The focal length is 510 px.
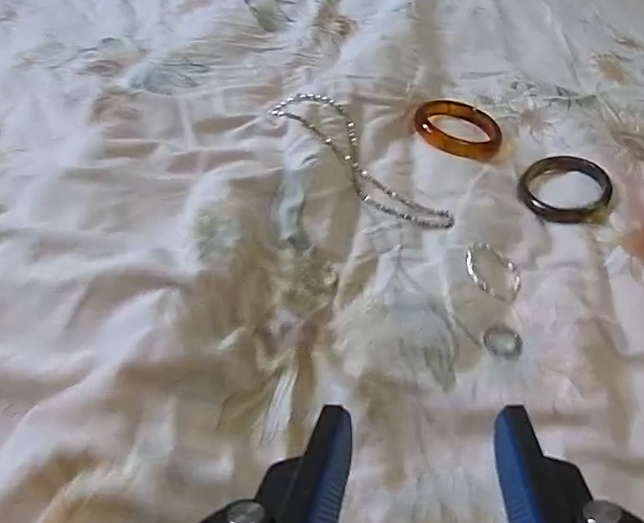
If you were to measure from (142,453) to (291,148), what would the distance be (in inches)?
9.04

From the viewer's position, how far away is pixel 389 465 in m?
0.219

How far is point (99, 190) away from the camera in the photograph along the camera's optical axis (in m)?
0.313

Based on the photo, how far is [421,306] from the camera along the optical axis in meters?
0.281

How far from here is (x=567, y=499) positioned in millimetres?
75

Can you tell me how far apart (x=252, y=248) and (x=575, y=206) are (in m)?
0.235

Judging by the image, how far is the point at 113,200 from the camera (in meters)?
0.310

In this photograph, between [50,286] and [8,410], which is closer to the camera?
[8,410]

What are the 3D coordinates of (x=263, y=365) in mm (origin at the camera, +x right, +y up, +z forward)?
(-30, -51, 248)

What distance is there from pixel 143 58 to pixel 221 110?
0.156 meters

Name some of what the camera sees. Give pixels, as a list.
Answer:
- shiny metal chain [349, 154]

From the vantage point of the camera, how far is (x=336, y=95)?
0.395 m

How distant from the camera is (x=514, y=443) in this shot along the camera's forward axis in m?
0.095

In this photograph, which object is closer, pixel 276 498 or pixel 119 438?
pixel 276 498

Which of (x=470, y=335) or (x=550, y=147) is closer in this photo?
(x=470, y=335)

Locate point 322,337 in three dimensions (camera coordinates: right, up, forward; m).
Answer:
(0.000, -0.040, 0.264)

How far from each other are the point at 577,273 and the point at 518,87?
23.8cm

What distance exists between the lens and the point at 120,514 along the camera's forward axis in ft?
0.546
